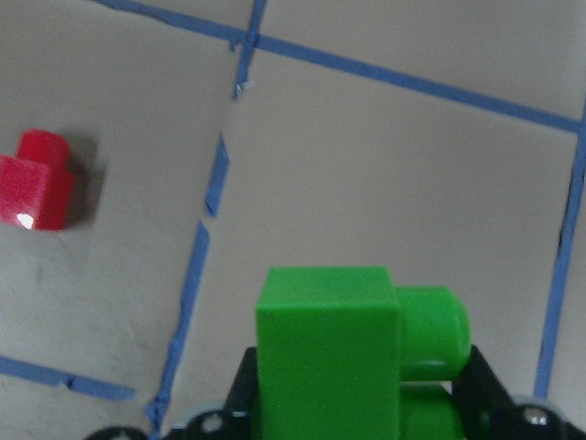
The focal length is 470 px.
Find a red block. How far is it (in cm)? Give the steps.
Location: (36, 184)
Opposite edges: (36, 129), (36, 229)
Size in pixels = 229 - 129 = 100 px
True size ≈ 5.9 cm
Depth = focal length · true size / size in pixels = 470 · 5.9 / 100 = 27.7 cm
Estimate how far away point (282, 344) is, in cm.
12.4
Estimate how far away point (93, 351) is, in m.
0.295
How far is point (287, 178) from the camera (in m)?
0.312
